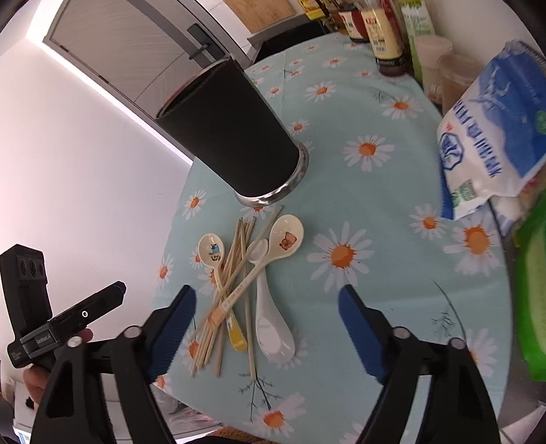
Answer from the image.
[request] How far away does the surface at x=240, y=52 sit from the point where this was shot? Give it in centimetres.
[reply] 96.4 centimetres
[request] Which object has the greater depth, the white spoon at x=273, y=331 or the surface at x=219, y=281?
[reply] the surface at x=219, y=281
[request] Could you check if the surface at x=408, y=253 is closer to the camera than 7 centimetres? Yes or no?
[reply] no
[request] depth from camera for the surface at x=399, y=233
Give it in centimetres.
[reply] 18.0 centimetres
